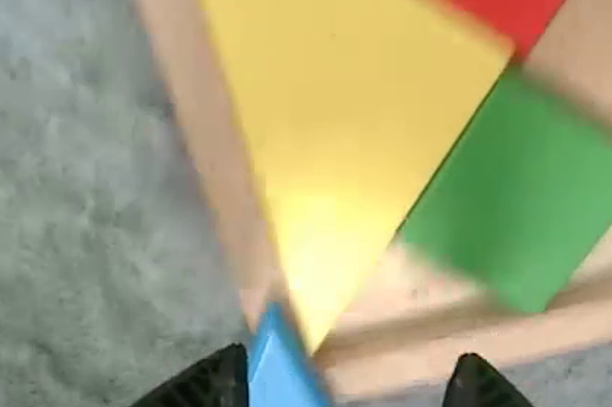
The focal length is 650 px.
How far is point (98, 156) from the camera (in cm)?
13.2
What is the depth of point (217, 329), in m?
0.15
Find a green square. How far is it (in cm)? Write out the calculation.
Position in the image: (537, 179)
Edges: (473, 278), (582, 115)
Apparent size = sqrt((582 - 473)**2 + (278 - 115)**2) = 196 px
Real size ~ 3.7 cm
Distance = focal length * real size / apparent size = 650 * 3.7 / 196 = 12.3 cm
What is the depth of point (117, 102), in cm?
12.8
